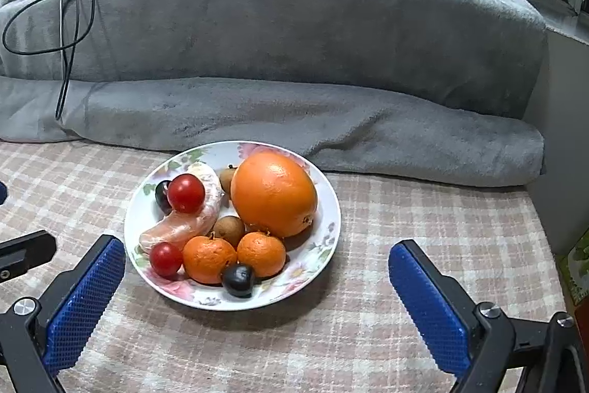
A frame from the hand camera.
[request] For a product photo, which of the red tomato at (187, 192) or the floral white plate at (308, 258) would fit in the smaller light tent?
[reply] the red tomato
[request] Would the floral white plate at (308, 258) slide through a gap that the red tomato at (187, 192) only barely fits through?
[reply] no
